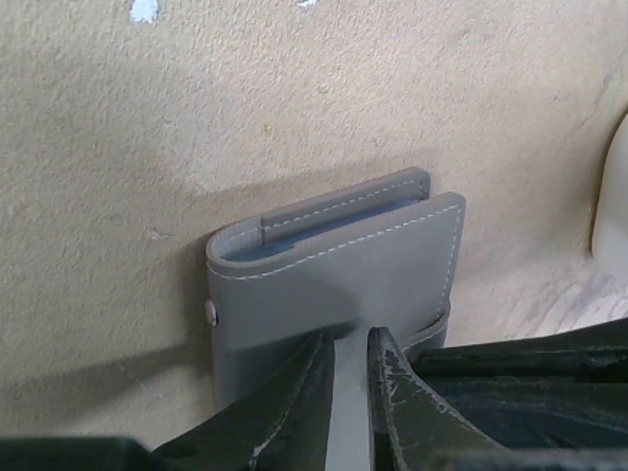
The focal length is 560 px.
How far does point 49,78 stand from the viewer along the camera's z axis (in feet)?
0.331

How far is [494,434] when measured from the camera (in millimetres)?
148

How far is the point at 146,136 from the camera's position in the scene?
11.5cm

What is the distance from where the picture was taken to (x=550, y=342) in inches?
5.83

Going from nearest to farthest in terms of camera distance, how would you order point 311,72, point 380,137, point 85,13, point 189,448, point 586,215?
point 189,448 → point 85,13 → point 311,72 → point 380,137 → point 586,215

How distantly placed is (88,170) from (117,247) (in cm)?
1.8

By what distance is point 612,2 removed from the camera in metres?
0.195

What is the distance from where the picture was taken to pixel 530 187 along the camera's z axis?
213 mm

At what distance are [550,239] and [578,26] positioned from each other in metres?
0.094

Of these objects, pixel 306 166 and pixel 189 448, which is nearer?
pixel 189 448

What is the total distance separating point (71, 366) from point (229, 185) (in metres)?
0.052

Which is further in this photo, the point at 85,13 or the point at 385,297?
the point at 385,297

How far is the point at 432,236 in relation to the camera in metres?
0.150

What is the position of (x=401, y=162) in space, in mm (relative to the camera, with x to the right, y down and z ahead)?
(26, -21, 162)

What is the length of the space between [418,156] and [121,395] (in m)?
0.102

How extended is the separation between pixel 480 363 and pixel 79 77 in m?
0.120

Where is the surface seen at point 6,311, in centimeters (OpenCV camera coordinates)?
(-5.8, 1.5, 11.3)

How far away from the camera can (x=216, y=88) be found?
0.391 feet

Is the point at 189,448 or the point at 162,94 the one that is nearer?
the point at 189,448

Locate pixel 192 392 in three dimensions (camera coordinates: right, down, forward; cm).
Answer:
(-3.1, 4.1, 15.0)

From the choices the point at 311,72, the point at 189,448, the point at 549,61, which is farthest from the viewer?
the point at 549,61

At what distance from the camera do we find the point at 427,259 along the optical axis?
0.503 ft

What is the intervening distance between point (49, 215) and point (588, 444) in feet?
0.435
